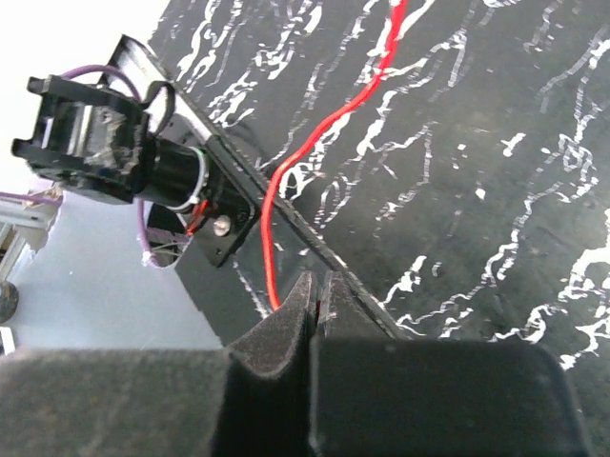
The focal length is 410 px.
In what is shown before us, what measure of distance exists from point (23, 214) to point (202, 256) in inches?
16.35

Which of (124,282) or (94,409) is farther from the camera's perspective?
(124,282)

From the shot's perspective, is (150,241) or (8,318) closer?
(150,241)

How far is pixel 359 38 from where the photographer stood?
1.097 feet

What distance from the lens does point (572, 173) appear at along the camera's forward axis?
0.700ft

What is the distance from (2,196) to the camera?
652 mm

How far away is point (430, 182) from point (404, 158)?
0.092 ft

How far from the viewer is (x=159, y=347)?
0.420 metres

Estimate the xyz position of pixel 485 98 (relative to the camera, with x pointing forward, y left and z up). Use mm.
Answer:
(255, -116, 83)

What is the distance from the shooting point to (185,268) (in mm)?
418

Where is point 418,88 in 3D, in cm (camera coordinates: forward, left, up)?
(28.8, -8.1, 10.0)

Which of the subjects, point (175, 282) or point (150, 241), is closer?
point (175, 282)

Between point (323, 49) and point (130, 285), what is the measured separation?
1.074 ft

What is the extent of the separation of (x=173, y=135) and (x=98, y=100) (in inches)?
6.13

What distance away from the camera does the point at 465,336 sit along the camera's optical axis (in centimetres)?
23.3

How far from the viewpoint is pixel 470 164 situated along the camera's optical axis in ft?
0.829

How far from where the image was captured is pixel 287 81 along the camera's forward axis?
38.0 centimetres
